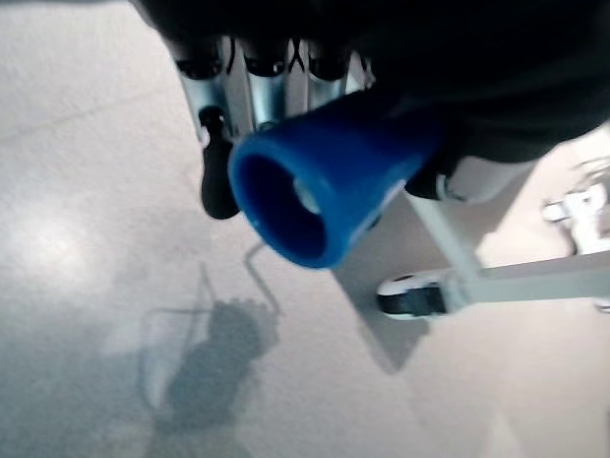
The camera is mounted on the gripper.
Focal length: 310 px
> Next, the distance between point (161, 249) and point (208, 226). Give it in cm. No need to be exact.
7
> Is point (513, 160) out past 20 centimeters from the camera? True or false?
false
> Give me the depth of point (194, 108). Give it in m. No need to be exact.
0.10
